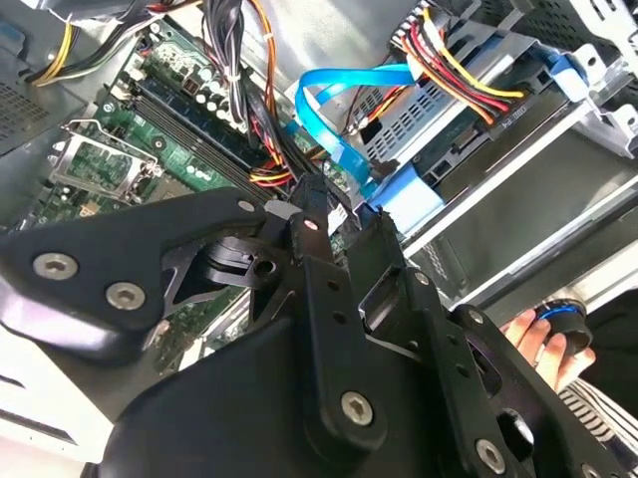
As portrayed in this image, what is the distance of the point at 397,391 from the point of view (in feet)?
0.256

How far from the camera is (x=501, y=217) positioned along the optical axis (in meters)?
0.259

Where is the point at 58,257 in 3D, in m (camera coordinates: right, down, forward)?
(-0.044, 0.003, 0.066)

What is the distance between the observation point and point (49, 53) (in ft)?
0.935

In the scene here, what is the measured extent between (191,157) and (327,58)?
0.438ft

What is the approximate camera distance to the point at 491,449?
0.066 meters

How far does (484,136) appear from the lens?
0.585ft

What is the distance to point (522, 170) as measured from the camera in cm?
26.4

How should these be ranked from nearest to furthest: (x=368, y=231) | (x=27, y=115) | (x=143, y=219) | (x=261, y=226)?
(x=143, y=219), (x=261, y=226), (x=368, y=231), (x=27, y=115)

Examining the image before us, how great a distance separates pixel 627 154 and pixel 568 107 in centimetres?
4.0

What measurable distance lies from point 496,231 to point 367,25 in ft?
0.572

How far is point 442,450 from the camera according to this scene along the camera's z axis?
68mm

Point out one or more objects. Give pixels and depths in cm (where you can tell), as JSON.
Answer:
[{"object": "cable", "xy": [334, 85]}, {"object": "drive", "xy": [415, 194], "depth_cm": 18.9}]

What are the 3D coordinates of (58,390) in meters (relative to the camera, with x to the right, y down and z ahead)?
(-0.040, 0.024, 0.061)

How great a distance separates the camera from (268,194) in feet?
1.104

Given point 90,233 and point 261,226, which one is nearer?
point 90,233

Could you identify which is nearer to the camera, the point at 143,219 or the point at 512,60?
the point at 143,219

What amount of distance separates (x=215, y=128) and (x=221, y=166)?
0.037 m
